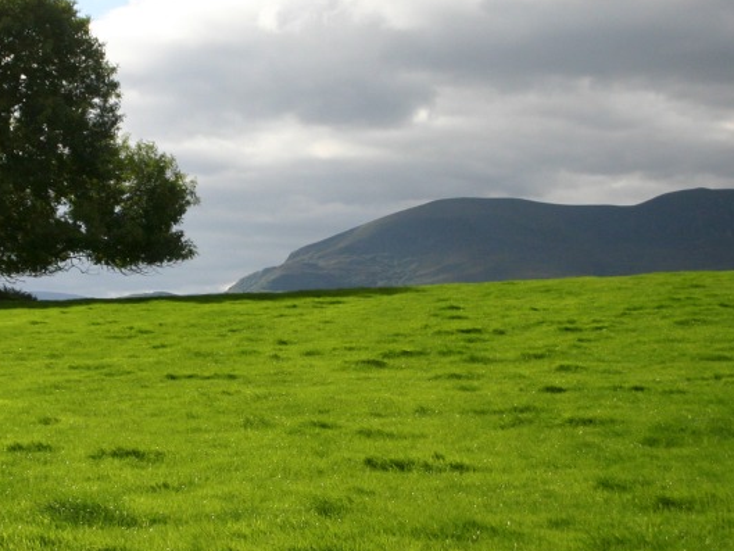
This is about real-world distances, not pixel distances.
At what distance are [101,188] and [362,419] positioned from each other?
42506mm

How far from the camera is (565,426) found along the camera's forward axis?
64.4ft

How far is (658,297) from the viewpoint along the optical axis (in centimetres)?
3803

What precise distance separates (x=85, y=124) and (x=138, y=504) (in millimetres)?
48577

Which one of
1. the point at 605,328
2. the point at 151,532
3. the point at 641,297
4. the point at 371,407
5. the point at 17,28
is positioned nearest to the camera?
the point at 151,532

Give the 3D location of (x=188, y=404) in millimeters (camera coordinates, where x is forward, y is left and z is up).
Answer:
(22026, 4149, -2986)

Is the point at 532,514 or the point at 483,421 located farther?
the point at 483,421

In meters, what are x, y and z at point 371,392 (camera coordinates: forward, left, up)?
(23.55, -0.04, -2.79)

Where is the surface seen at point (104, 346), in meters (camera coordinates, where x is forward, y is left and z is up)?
(32.47, 9.05, -2.46)

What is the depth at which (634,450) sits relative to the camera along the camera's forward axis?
1744 centimetres

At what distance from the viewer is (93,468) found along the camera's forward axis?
1566cm

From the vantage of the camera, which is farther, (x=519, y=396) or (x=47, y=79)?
(x=47, y=79)

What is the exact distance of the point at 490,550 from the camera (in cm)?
1181

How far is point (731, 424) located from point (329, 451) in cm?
754

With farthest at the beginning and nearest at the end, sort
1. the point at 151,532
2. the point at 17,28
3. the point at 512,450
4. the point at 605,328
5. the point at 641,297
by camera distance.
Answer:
the point at 17,28, the point at 641,297, the point at 605,328, the point at 512,450, the point at 151,532

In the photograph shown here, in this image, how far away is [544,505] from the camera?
13.9 meters

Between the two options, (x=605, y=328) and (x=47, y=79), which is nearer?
(x=605, y=328)

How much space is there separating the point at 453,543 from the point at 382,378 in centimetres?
1364

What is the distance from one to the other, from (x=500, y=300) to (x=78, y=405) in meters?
21.8

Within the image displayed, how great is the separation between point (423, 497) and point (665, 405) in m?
8.68

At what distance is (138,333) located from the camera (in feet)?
116

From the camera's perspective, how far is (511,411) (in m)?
21.0

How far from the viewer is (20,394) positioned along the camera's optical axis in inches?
931
